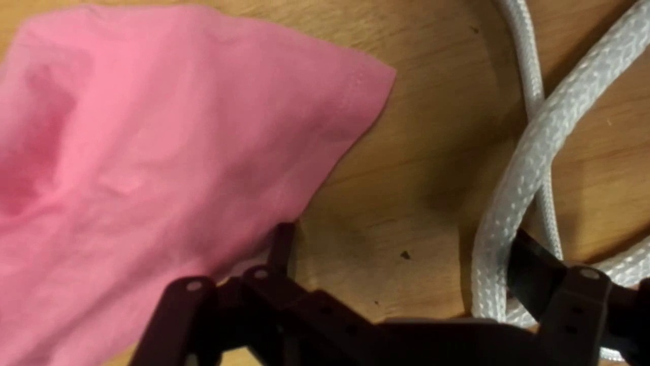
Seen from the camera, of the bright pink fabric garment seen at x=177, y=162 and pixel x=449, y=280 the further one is pixel x=449, y=280.
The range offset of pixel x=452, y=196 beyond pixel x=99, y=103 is 1.0 inches.
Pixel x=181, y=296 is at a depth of 4.0 inches.
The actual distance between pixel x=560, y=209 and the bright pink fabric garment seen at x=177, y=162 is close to 6.2 inches.
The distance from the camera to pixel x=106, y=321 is 5.2 inches.
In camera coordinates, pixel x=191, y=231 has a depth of 5.2 inches.
